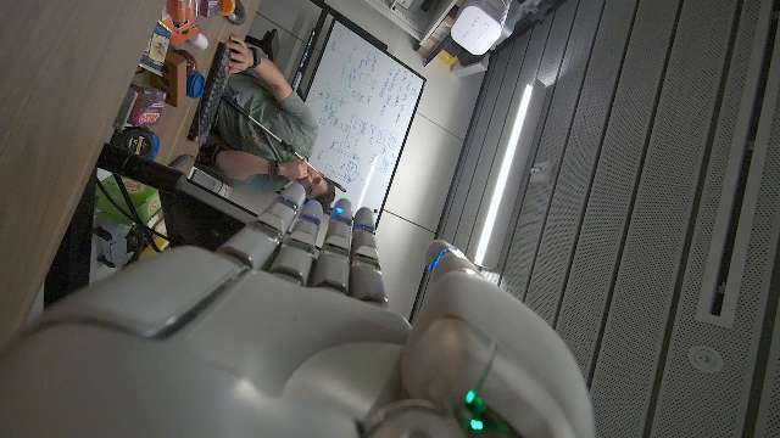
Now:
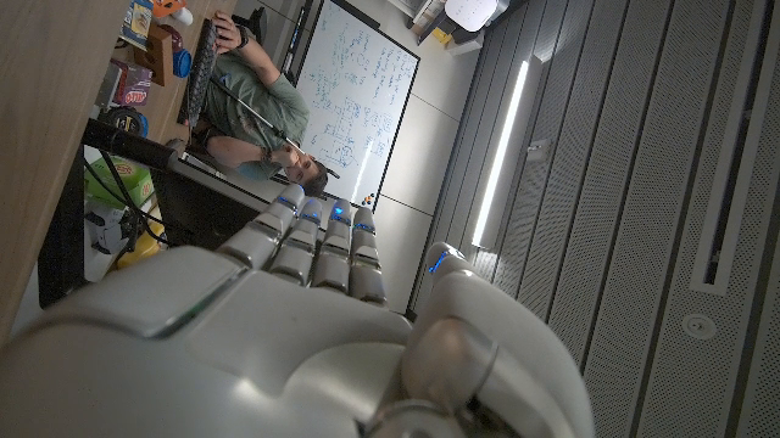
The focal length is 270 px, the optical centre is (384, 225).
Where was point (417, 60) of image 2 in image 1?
[423, 80]
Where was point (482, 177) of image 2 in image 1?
[485, 196]
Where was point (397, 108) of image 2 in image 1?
[402, 127]
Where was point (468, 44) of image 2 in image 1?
[473, 66]
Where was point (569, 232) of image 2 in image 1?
[572, 256]
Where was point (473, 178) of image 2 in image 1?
[476, 197]
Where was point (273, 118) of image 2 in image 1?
[283, 133]
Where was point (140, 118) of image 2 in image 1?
[152, 137]
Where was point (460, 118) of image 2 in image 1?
[464, 138]
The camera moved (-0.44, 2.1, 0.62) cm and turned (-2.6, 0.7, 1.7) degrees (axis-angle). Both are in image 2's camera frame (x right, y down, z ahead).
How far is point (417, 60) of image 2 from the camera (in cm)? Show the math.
Match in image 1: (423, 80)
Lens distortion: small, but non-square pixels can throw off triangulation
Estimated depth ≈ 211.0 cm
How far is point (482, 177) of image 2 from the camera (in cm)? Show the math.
Match in image 1: (485, 196)
Lens distortion: small
Corrected for the turn = (485, 196) rotated by (2.6, -0.7, -1.7) degrees = (481, 181)
Shift in y = 181 − 177 = 4 px, too small to triangulate
Estimated depth ≈ 207.4 cm
